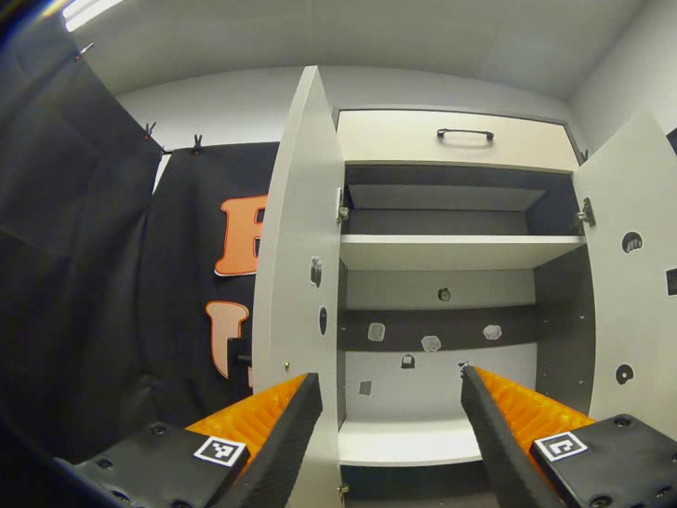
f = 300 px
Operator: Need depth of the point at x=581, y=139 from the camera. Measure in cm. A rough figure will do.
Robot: 109 centimeters.
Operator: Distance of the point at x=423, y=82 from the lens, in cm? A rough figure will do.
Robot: 115 centimeters.
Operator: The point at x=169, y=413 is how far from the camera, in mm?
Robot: 699 millimeters.
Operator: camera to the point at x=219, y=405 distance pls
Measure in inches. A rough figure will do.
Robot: 27 inches.
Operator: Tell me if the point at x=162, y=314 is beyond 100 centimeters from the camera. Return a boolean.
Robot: False
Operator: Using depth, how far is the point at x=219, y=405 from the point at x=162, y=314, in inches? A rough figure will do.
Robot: 13 inches.
